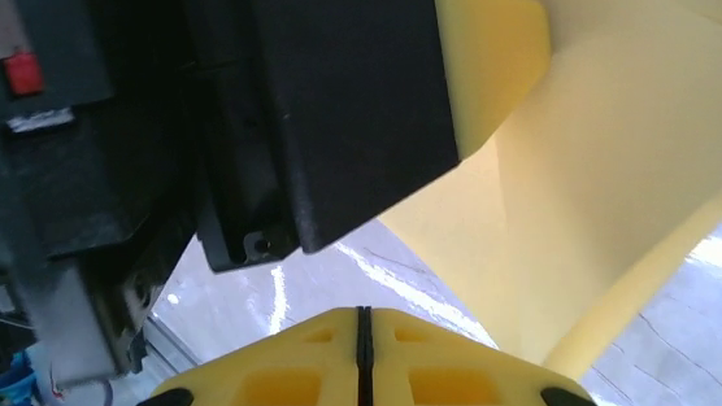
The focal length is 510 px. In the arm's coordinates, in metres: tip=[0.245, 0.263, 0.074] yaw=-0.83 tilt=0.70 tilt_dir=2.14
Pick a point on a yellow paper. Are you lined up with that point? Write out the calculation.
Yellow paper: at (555, 231)
Going straight down, the gripper lands at: (516, 204)
Error right in the image ≈ 0.011 m
Error up in the image ≈ -0.004 m
Image right, in the arm's axes = (cos(yaw), sin(yaw)) = (cos(-0.83), sin(-0.83)) = (0.675, -0.738)
Image up, in the arm's axes = (-sin(yaw), cos(yaw)) = (0.738, 0.675)
Move = error right · image right + error up · image up = 0.011 · (0.675, -0.738) + (-0.004) · (0.738, 0.675) = (0.004, -0.011) m
New position = tip + move = (0.245, 0.263) + (0.004, -0.011) = (0.249, 0.252) m
Distance to move = √(0.004² + (-0.011)²) = 0.012 m
Lined up (within 0.02 m)? 0.012 < 0.02, so yes
